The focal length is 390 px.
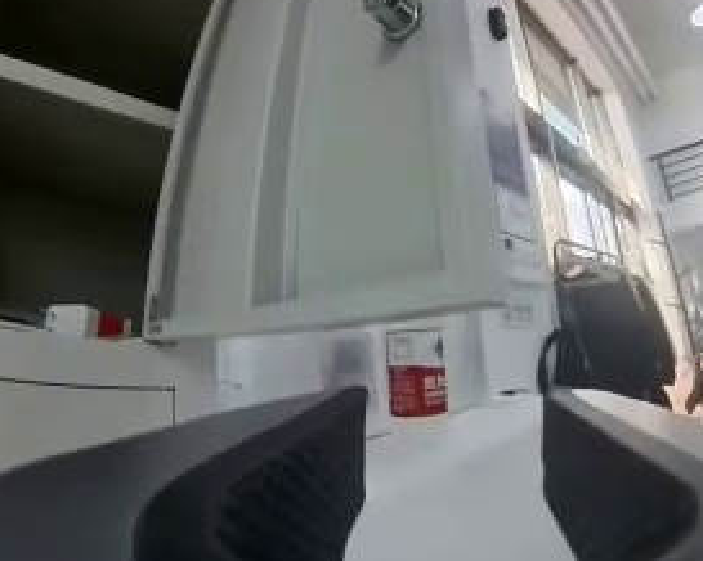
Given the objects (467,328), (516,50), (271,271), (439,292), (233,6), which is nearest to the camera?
(439,292)

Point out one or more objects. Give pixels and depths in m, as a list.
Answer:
- door (369, 117): 0.163 m

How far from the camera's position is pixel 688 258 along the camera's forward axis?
435.0 centimetres

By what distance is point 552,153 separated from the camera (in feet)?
8.449

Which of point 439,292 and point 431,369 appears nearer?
point 439,292

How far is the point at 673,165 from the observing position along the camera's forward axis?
4.499 m

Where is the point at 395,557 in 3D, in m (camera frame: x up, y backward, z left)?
(-0.220, -0.286, -0.024)

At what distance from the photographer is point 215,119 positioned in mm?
299

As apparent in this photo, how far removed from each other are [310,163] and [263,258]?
0.051 meters

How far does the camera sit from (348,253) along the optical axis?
6.30 inches

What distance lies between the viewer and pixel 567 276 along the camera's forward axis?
1.609 meters

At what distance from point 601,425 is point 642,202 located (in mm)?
5588

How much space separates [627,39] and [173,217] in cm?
597.7

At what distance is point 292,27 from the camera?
0.216 m

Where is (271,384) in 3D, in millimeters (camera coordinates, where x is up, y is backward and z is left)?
(-105, -403, 81)

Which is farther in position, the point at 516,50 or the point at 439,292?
the point at 516,50

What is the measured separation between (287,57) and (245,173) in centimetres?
7.5

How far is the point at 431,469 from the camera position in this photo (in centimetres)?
33.6
